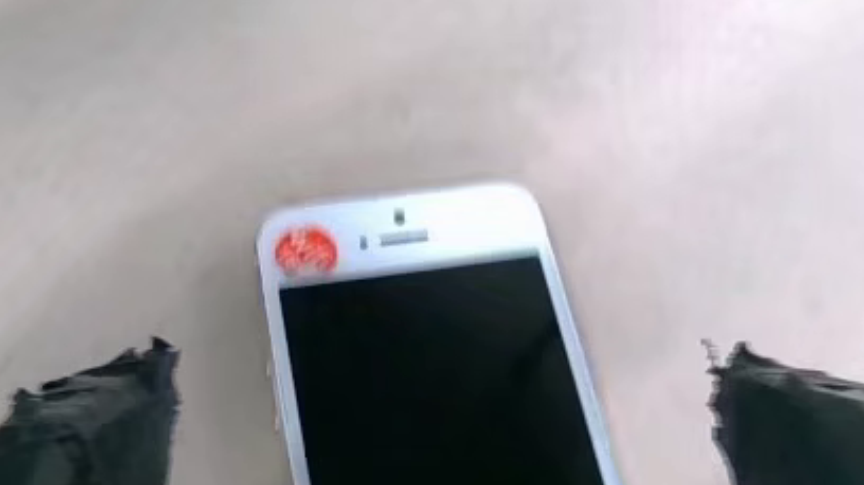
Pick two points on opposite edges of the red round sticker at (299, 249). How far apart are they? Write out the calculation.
Real size ≈ 1.2 cm
Edges: (273, 251), (337, 247)
Size in the image = sqrt((337 - 273)^2 + (251 - 247)^2) = 64 px
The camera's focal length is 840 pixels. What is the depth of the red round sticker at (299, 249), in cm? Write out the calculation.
Depth = focal length * real size / size in the image = 840 * 1.2 / 64 = 15.8 cm
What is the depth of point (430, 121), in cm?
17.7
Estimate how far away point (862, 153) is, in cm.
18.2
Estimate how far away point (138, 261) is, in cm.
15.8
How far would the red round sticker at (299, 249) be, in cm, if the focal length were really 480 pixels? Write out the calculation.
Depth = focal length * real size / size in the image = 480 * 1.2 / 64 = 9.0 cm
